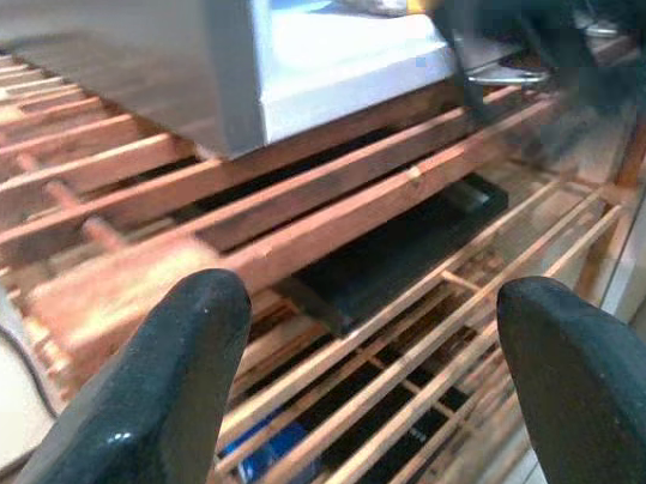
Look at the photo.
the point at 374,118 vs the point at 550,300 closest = point at 550,300
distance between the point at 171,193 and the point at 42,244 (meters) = 0.05
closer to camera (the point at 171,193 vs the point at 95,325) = point at 95,325
